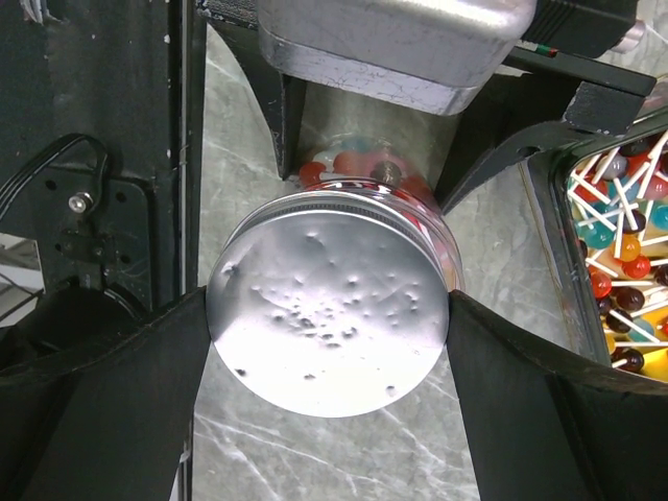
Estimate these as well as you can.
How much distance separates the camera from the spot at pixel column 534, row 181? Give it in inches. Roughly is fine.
Approx. 8 inches.
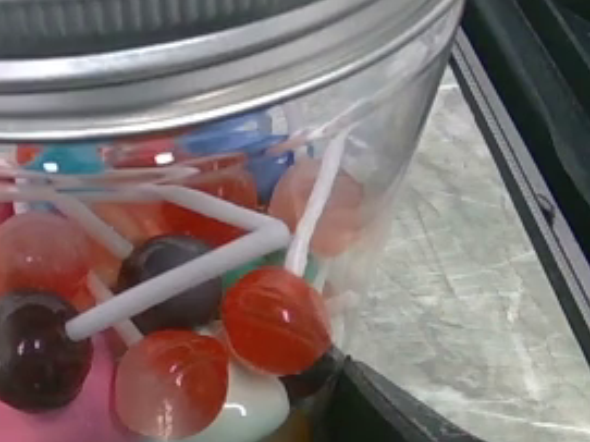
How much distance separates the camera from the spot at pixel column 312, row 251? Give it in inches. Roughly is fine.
Approx. 4 inches.
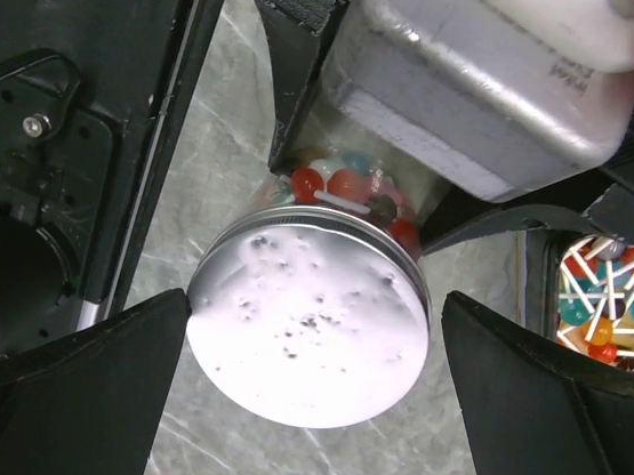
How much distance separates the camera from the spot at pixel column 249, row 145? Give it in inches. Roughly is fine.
Approx. 9 inches.
